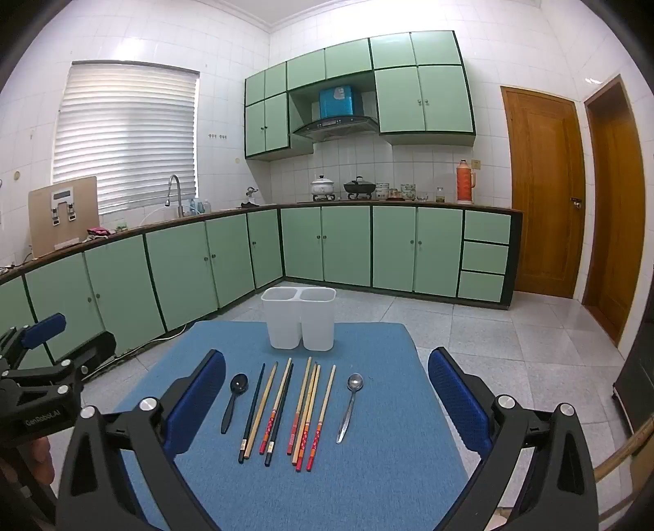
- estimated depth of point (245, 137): 2397 millimetres
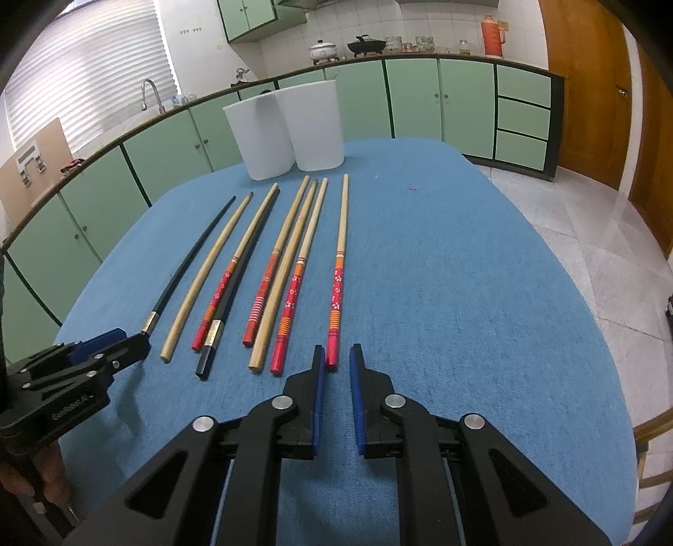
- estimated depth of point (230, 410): 116 millimetres
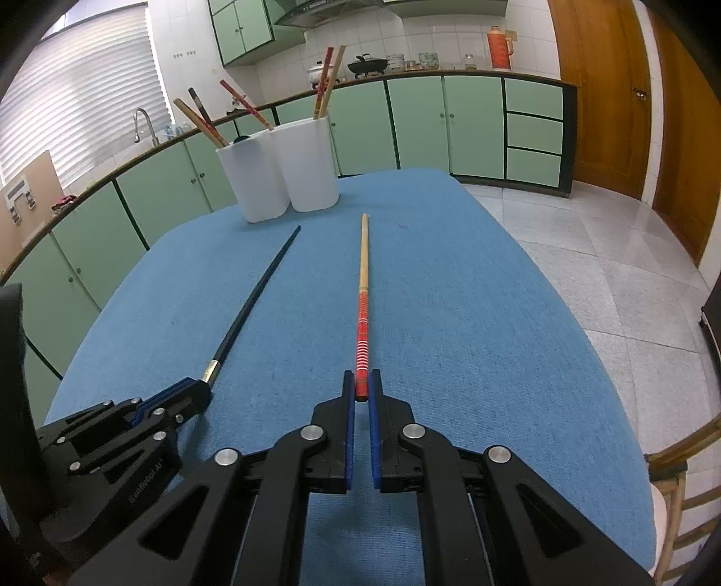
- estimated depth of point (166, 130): 1374 millimetres
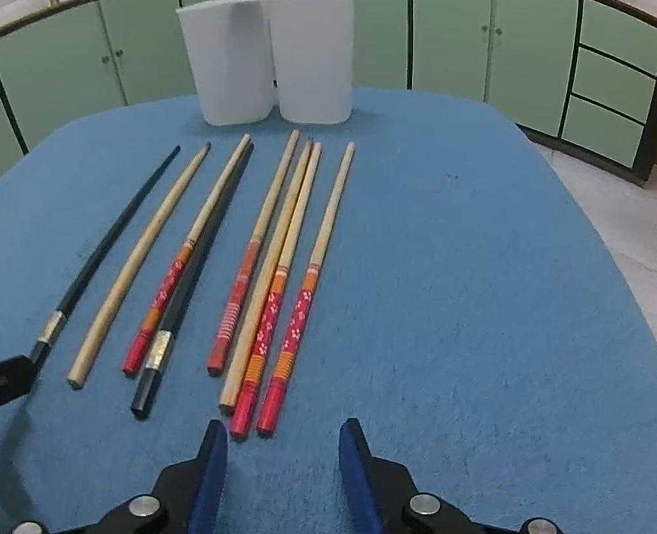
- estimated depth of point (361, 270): 196 millimetres
